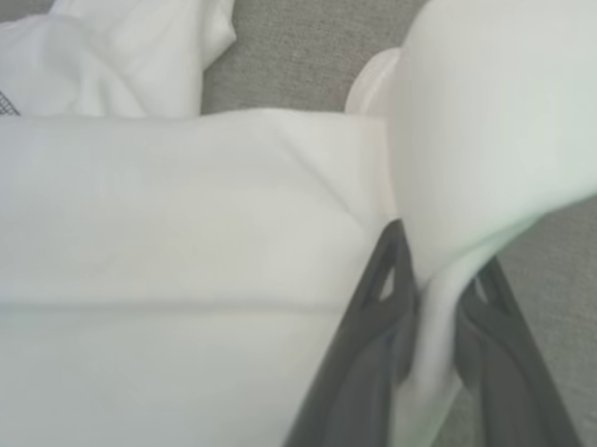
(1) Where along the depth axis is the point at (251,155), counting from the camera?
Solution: It's 163 millimetres away.
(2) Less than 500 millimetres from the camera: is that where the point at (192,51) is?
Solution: yep
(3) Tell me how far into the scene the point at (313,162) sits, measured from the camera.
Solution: Depth: 158 millimetres.
